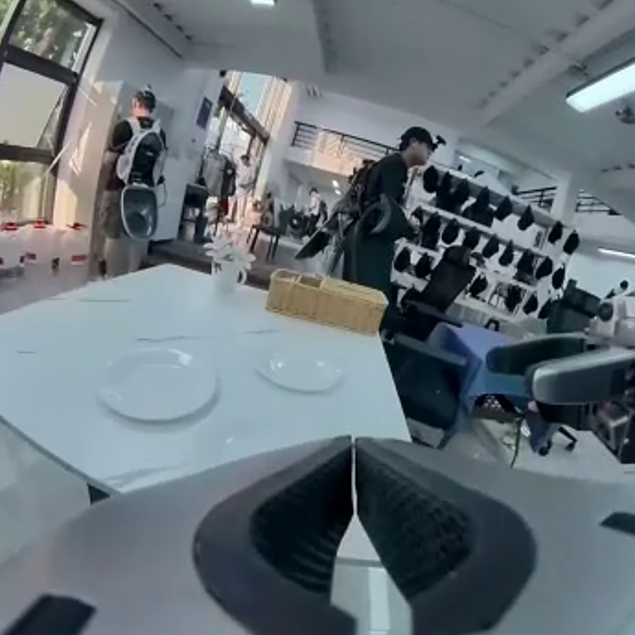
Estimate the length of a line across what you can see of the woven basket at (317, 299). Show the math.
Real size ~ 30.4 cm
Opposite edges: (269, 287), (382, 314)
Size in pixels = sqrt((382 - 269)**2 + (314 - 287)**2) = 116 px
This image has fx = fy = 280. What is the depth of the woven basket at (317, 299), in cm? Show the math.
Distance = focal length * real size / size in pixels = 280 * 30.4 / 116 = 73.4 cm
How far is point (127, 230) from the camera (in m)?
2.04
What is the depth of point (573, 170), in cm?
289.2
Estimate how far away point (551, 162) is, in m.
2.92
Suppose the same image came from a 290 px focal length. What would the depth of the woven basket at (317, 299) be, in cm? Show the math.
Distance = focal length * real size / size in pixels = 290 * 30.4 / 116 = 76.0 cm
